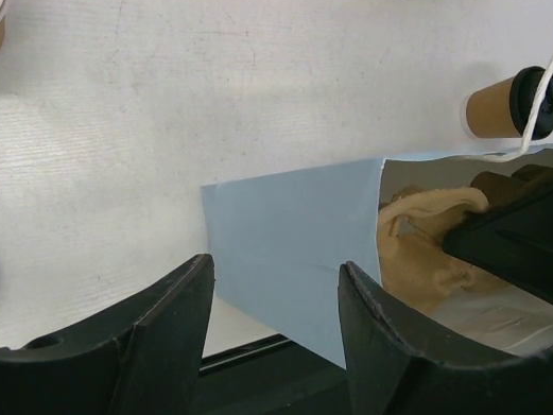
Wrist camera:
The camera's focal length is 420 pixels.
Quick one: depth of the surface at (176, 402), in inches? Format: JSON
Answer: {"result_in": 4.1}
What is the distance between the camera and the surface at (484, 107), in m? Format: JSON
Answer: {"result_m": 0.530}
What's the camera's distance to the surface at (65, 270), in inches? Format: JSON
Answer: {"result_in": 14.0}
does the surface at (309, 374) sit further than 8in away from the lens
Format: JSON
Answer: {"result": true}
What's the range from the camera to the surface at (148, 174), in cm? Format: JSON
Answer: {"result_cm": 38.6}
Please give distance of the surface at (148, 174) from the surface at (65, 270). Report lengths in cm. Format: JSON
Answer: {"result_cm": 10.8}
